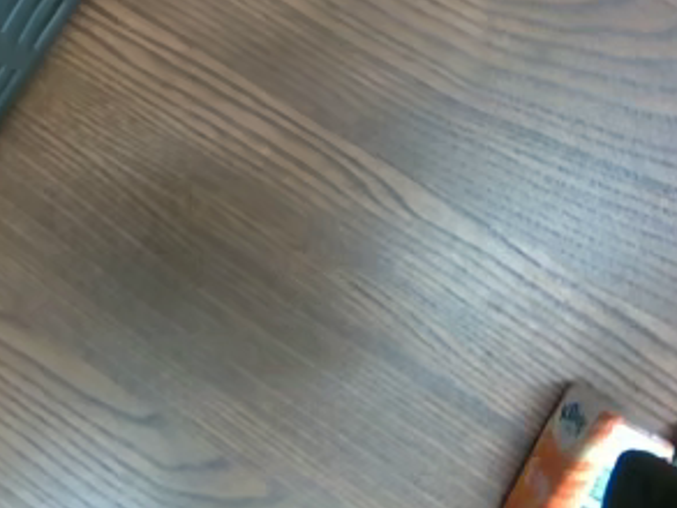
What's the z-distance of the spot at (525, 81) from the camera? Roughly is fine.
Around 36 cm
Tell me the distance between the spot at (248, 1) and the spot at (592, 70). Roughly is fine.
Around 16 cm
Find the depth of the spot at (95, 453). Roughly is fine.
Around 37 cm
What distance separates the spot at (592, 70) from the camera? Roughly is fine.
Around 36 cm
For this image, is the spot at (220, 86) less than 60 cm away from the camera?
Yes
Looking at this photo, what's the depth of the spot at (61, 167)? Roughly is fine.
Around 36 cm
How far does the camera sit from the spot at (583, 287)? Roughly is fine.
Around 37 cm
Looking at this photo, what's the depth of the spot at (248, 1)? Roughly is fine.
Around 35 cm
